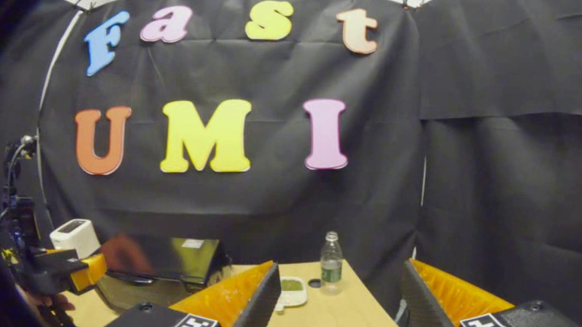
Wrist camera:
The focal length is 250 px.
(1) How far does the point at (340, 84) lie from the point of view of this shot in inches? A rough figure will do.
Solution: 38
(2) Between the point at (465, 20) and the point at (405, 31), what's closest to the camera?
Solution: point at (465, 20)
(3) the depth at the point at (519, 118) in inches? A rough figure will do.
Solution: 19
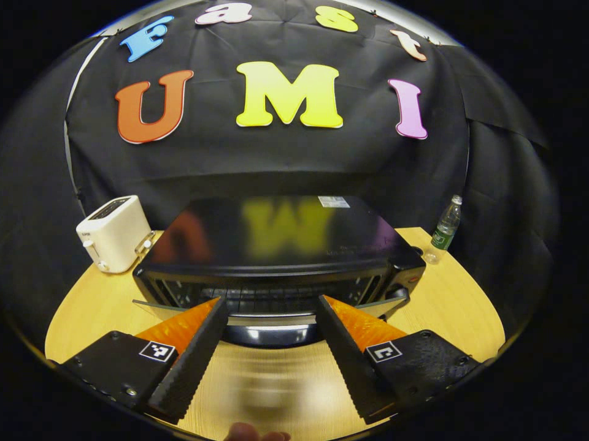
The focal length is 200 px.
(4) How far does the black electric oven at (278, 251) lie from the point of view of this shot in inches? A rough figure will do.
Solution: 7
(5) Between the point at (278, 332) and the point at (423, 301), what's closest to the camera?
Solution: point at (278, 332)
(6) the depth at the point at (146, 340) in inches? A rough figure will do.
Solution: 2
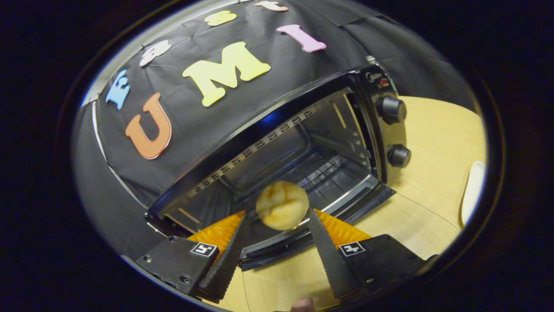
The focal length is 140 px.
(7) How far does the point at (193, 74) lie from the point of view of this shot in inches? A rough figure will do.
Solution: 18
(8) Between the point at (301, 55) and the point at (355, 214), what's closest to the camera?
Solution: point at (355, 214)
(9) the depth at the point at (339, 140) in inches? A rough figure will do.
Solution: 9
